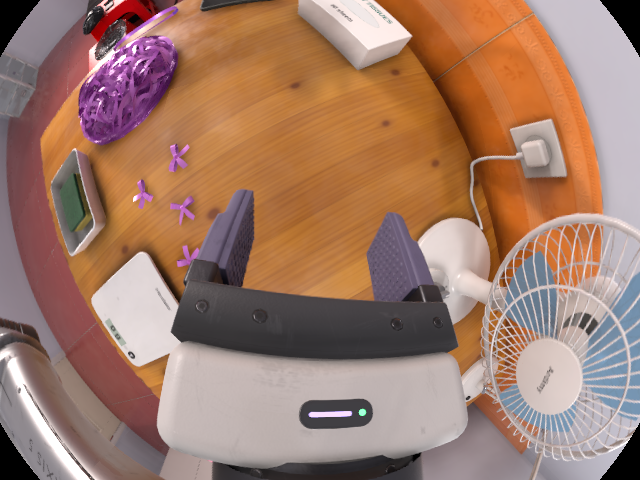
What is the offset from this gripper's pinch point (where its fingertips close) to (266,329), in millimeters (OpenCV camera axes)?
(-13, 34, -74)

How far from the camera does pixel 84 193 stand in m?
0.231

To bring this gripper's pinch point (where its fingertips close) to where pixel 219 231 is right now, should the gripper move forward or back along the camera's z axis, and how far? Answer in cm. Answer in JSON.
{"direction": "back", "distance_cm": 4.5}

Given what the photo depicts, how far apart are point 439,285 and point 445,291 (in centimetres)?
1.4

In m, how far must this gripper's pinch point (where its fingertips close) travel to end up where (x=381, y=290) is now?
0.053

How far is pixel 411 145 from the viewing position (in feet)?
1.024

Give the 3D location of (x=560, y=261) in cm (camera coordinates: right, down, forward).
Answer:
(42.5, 3.8, 22.4)

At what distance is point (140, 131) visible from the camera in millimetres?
251

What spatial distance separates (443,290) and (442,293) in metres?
0.011

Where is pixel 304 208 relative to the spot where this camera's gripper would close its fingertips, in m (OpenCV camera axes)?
(-0.020, -0.035, 0.176)

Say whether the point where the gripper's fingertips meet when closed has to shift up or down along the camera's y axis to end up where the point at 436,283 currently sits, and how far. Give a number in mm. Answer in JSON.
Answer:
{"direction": "down", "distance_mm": 76}

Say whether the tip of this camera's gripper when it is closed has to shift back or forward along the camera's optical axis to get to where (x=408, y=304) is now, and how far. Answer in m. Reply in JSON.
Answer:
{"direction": "back", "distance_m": 0.059}

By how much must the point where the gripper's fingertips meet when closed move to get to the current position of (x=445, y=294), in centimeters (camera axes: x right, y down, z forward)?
(18.9, 9.0, 15.8)

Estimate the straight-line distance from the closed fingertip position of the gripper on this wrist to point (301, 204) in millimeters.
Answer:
181

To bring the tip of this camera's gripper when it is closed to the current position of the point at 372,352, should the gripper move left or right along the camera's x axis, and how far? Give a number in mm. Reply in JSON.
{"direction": "right", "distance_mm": 17}

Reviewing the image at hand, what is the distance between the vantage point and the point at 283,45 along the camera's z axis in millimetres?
260

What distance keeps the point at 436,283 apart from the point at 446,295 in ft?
0.083

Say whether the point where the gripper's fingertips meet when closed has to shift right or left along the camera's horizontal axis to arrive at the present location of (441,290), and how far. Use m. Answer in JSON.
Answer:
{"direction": "right", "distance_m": 0.188}

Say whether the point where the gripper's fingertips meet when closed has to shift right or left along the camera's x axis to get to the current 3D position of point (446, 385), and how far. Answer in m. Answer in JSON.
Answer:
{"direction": "right", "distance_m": 0.041}

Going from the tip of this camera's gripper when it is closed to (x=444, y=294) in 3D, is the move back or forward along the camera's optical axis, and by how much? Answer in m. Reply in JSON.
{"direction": "forward", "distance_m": 0.158}
